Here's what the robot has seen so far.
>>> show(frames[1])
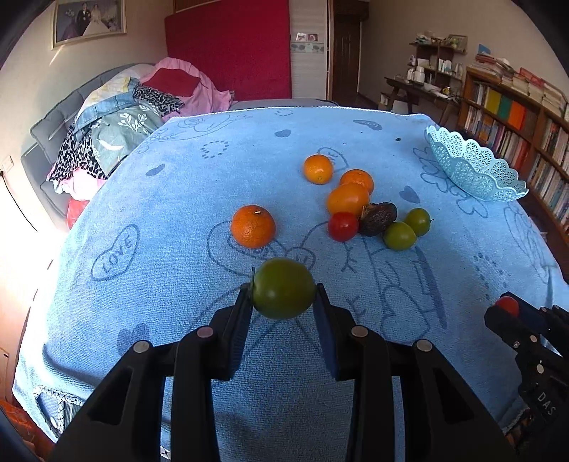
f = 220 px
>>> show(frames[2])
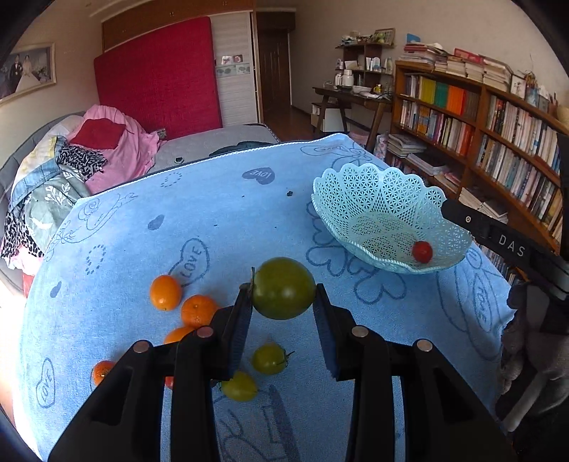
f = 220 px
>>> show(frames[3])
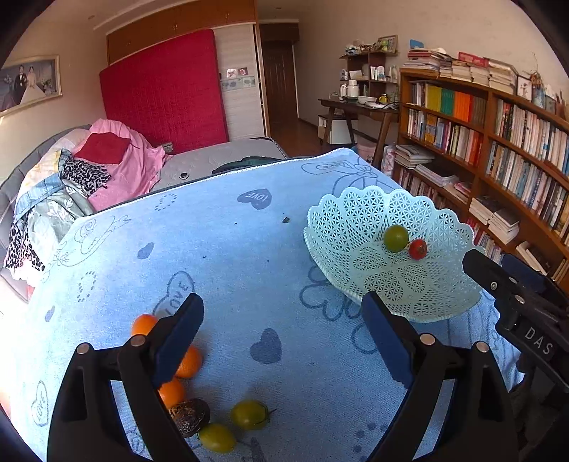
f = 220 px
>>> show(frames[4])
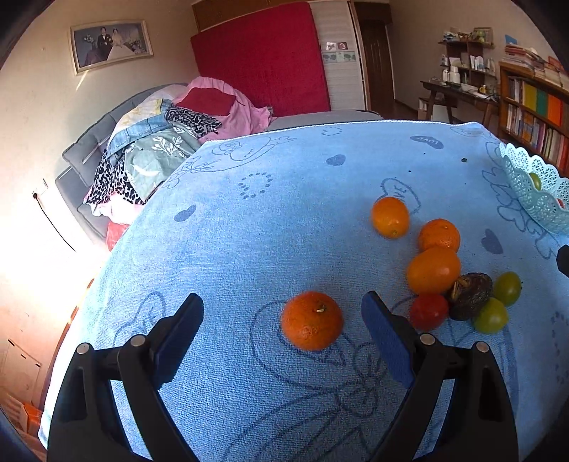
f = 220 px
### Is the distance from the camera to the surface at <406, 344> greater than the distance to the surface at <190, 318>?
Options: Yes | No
No

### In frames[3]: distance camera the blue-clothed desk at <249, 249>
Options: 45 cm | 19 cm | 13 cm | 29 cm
29 cm

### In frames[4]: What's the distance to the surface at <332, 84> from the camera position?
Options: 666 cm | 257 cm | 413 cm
257 cm

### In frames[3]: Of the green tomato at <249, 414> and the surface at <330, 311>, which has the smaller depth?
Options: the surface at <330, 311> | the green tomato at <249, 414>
the green tomato at <249, 414>

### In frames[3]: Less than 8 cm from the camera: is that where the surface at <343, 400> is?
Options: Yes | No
No

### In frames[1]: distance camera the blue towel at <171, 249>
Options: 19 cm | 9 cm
19 cm

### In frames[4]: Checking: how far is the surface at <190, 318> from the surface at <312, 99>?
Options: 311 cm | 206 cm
311 cm

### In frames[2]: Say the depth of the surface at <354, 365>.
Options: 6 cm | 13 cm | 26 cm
6 cm

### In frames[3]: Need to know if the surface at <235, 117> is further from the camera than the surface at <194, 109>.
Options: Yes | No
Yes

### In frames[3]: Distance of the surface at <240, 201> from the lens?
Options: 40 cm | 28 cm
40 cm

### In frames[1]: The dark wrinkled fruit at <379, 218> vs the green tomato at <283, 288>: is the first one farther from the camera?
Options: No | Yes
Yes

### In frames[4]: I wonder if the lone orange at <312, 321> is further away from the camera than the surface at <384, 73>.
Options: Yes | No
No

